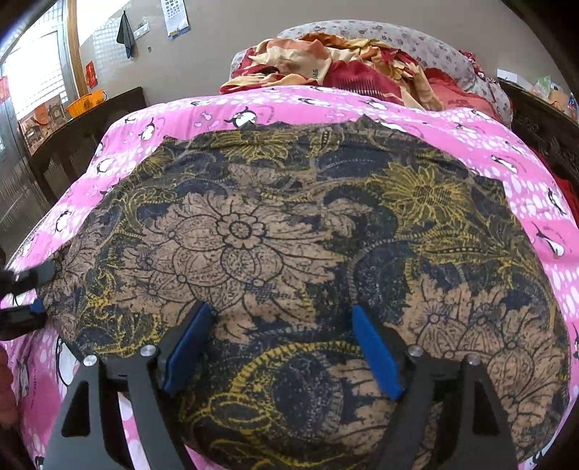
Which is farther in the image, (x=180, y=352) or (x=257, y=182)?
(x=257, y=182)

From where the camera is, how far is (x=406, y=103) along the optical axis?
498mm

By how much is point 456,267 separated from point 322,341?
96 millimetres

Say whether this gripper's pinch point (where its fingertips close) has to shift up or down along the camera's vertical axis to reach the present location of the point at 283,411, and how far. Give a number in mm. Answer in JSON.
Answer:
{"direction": "down", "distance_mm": 32}

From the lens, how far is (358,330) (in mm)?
94

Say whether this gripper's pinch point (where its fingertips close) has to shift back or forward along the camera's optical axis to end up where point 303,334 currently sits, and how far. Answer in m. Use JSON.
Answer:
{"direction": "back", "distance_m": 0.031}

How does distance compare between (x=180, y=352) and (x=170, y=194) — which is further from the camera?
(x=170, y=194)

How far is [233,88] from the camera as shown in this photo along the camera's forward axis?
38.9cm

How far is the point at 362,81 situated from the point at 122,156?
2.222 feet

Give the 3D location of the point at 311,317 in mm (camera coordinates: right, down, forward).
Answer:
(16, 35, 104)

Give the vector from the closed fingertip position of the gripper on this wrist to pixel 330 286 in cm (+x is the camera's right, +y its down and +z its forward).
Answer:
(2.6, -1.6, -1.6)

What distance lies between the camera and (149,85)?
43.80 inches

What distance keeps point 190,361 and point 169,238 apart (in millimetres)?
99

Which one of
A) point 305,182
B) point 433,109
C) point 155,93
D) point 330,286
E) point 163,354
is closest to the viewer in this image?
point 163,354

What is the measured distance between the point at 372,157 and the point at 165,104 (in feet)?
1.284

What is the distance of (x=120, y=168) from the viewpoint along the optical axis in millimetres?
278

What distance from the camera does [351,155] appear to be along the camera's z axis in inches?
7.13

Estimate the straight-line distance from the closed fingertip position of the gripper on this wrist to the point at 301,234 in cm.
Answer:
4.7

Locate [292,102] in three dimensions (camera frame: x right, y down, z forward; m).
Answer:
(0.019, -0.205, 0.267)

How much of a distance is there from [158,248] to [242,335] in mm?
92

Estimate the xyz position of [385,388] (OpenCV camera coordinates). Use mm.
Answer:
(38, 51, 61)

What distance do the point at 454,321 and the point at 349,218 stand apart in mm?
94

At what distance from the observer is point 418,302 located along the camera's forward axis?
0.102 metres

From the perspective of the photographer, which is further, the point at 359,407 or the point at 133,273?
the point at 133,273

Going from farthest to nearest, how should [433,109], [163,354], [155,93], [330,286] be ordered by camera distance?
[155,93] → [433,109] → [330,286] → [163,354]

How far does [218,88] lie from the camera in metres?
1.114

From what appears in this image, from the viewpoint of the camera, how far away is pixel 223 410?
0.073 meters
